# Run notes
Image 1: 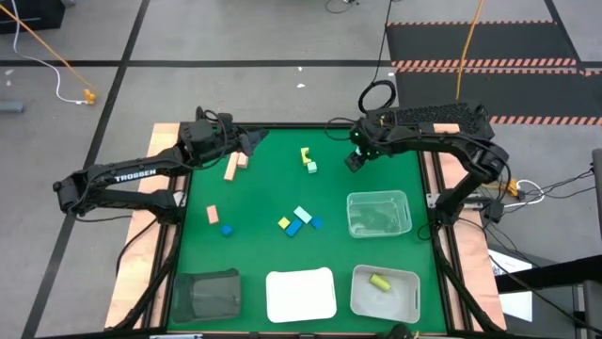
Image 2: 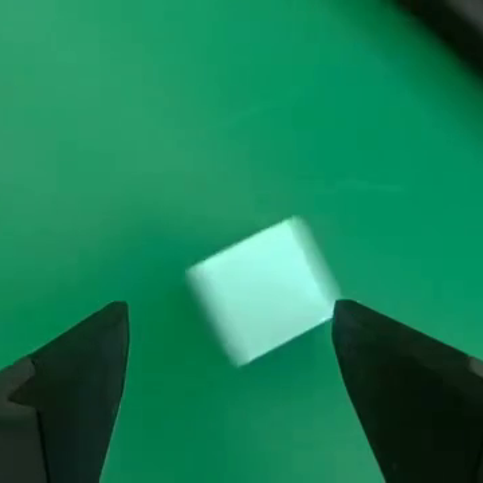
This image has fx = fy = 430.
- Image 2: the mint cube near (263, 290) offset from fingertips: 0.4 inches right / 0.1 inches up / 0.4 inches forward
